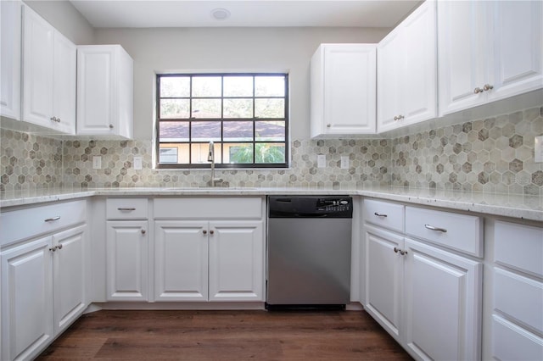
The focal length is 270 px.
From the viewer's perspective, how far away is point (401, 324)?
1.52m

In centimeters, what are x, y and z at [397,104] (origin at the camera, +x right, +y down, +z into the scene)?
(95, -57, 200)

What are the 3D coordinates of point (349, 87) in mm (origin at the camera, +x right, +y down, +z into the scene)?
(667, -790, 2254)

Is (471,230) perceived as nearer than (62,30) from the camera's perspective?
Yes

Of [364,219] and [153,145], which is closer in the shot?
[364,219]

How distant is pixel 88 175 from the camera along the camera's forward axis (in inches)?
99.3

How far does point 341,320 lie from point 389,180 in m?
1.40

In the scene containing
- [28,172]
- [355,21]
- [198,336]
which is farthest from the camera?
[355,21]

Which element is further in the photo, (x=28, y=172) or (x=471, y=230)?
(x=28, y=172)

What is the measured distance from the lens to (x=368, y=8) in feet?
7.70

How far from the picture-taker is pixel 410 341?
146 centimetres

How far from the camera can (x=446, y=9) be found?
4.99ft

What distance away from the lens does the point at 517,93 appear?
1.16 meters

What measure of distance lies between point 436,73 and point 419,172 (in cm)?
89

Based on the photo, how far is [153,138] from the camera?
2594 mm

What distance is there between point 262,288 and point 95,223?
52.3 inches

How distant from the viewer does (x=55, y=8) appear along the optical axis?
2.13 meters

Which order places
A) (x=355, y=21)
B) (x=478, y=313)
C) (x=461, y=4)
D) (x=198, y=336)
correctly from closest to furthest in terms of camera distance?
(x=478, y=313), (x=461, y=4), (x=198, y=336), (x=355, y=21)

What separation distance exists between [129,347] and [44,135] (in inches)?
72.7

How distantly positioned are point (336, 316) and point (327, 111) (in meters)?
1.62

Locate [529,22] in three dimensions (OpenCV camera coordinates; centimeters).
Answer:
(106, -65, 109)

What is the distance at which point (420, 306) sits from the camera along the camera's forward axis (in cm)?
138

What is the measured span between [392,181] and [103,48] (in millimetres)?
2864
